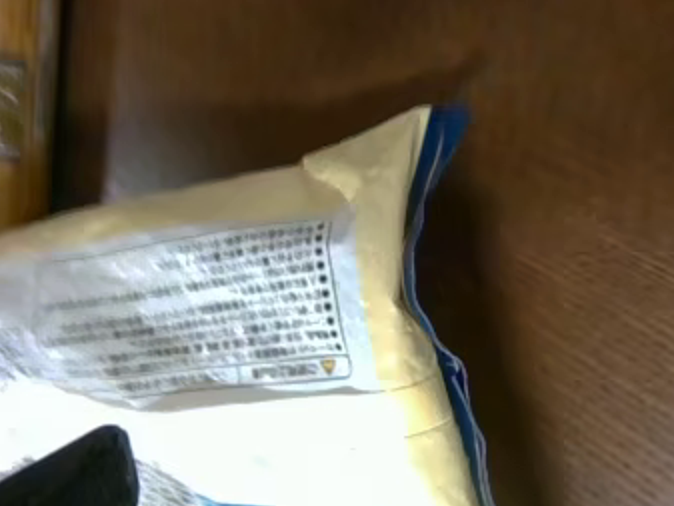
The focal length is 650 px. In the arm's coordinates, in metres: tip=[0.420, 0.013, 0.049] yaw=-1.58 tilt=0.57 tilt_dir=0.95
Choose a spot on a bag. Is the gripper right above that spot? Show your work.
Bag: pixel (199, 317)
Going straight down, the gripper lands at: (552, 353)
Offset right in the image ≈ -0.072 m
Offset up in the image ≈ 0.007 m
Image right, in the arm's axes = (cos(yaw), sin(yaw)) = (cos(-1.58), sin(-1.58)) = (-0.009, -1.000)
Image up, in the arm's axes = (-sin(yaw), cos(yaw)) = (1.000, -0.009)
Move = offset right × image right + offset up × image up = -0.072 × (-0.009, -1.000) + 0.007 × (1.000, -0.009) = (0.008, 0.072) m
Target = tip + move = (0.420, 0.013) + (0.008, 0.072) = (0.428, 0.085) m
Distance to move = √(0.008² + 0.072²) = 0.072 m
Lined up (within 0.02 m)? 0.072 ≥ 0.02, so no
